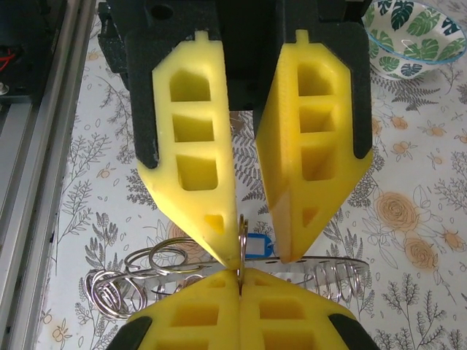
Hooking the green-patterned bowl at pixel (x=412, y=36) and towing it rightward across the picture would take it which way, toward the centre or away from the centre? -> away from the centre
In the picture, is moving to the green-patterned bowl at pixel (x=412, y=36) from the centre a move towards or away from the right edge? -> towards
